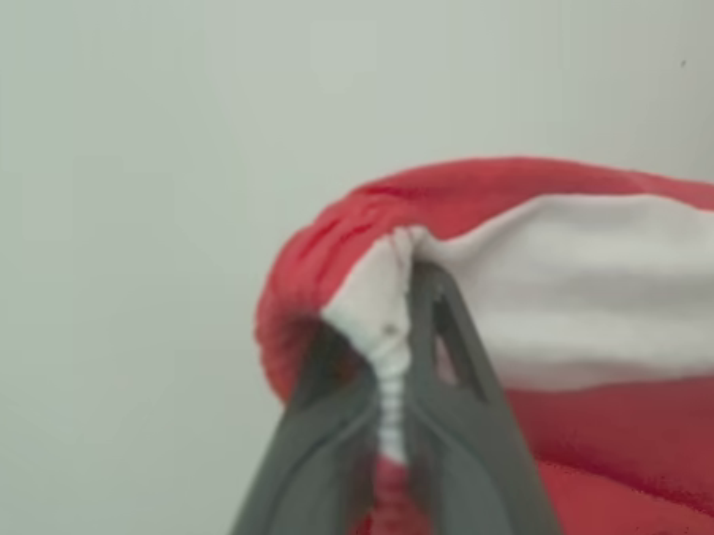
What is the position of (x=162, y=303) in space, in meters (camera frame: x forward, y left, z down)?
(0.496, 0.125, 0.023)

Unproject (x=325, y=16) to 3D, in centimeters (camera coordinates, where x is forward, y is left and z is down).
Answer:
(52.0, 2.2, -16.9)

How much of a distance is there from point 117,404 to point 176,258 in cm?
10.0

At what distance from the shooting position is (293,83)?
0.517 m

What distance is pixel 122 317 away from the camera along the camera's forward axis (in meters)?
0.486

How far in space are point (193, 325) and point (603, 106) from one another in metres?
0.393

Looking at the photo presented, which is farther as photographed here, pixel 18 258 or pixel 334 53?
pixel 334 53

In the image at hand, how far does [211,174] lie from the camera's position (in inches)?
19.67

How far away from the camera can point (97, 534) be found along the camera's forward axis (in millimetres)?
498

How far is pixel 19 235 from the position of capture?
449mm

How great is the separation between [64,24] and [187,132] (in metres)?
0.093

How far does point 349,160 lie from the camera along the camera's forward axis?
54.6 centimetres

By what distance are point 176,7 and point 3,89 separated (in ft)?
0.369

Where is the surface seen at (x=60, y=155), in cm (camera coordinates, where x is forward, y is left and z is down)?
(45.3, 17.3, -6.5)

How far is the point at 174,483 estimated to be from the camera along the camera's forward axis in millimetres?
519

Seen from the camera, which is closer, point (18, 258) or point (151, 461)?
point (18, 258)

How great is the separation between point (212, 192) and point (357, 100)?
4.83 inches

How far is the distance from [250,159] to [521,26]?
249 millimetres

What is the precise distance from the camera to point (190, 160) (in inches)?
19.32

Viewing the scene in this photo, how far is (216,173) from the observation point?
0.501m

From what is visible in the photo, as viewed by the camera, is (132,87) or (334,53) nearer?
(132,87)
